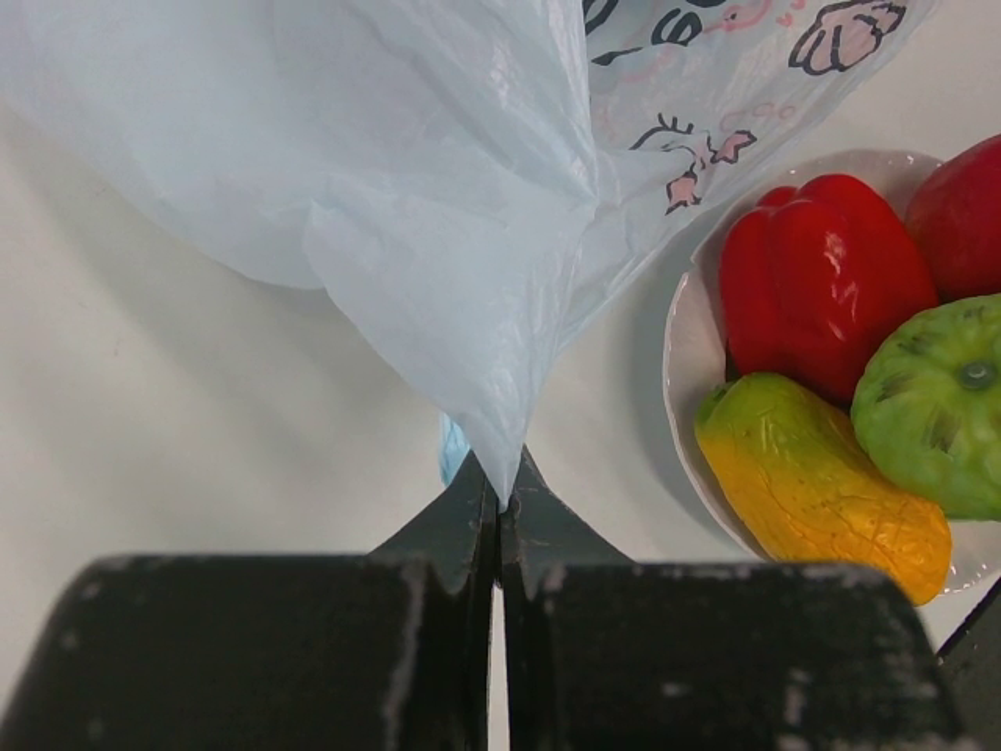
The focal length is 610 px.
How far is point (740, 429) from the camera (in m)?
0.24
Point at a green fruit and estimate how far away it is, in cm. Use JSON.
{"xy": [926, 407], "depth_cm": 18.8}
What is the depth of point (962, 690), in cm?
31.2
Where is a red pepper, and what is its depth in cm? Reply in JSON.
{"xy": [825, 274], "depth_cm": 22.8}
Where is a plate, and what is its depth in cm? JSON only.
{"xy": [895, 172], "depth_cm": 29.0}
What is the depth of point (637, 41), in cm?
27.8
